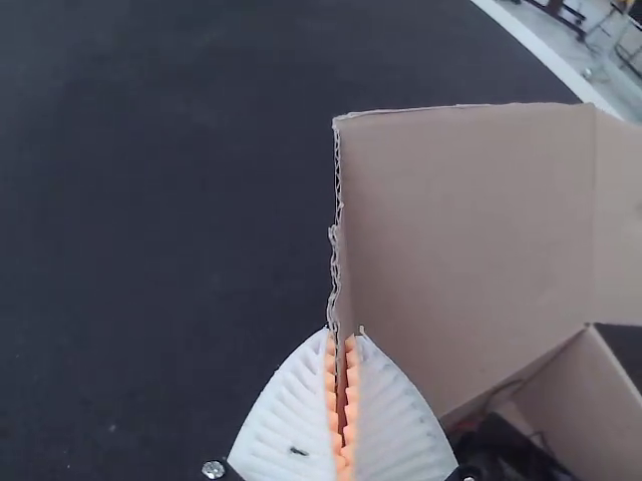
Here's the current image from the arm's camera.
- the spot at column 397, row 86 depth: 57.5 cm.
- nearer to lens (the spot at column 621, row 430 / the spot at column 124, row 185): The spot at column 621, row 430.
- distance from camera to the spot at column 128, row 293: 31.6 cm.
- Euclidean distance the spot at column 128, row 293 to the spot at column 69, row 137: 16.1 cm.
